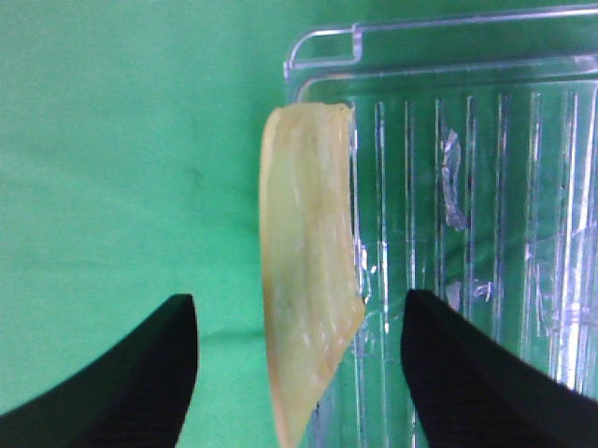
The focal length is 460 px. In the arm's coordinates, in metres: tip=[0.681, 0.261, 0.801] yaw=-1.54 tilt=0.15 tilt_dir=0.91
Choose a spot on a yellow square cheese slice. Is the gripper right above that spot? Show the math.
Yellow square cheese slice: at (308, 234)
Spot straight below the gripper: (298, 315)
Offset right in the image ~ 0.002 m
Offset up in the image ~ 0.017 m
Image right, in the arm's axes = (cos(yaw), sin(yaw)) = (cos(-1.54), sin(-1.54)) = (0.031, -1.000)
Image up, in the arm's axes = (-sin(yaw), cos(yaw)) = (1.000, 0.031)
Move = offset right * image right + offset up * image up = 0.002 * (0.031, -1.000) + 0.017 * (1.000, 0.031) = (0.017, -0.001) m
Target = tip + move = (0.681, 0.261) + (0.017, -0.001) = (0.698, 0.260) m
Distance to move = sqrt(0.017**2 + (-0.001)**2) = 0.017 m
Lined up (within 0.02 m)? 0.017 < 0.02, so yes
